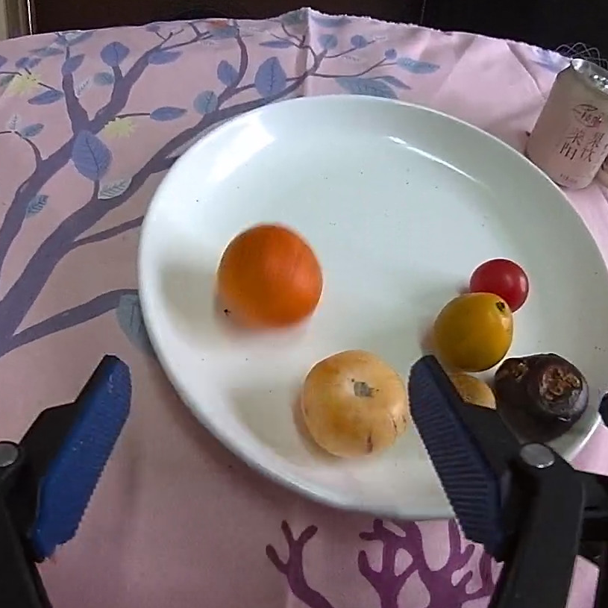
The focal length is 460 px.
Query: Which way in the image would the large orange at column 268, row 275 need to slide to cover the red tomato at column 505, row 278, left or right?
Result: Right.
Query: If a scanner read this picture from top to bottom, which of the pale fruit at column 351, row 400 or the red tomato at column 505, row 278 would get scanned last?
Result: The pale fruit.
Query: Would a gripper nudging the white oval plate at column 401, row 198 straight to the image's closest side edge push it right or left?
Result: Right.
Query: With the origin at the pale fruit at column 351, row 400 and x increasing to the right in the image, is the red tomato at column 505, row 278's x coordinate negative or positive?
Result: Positive.
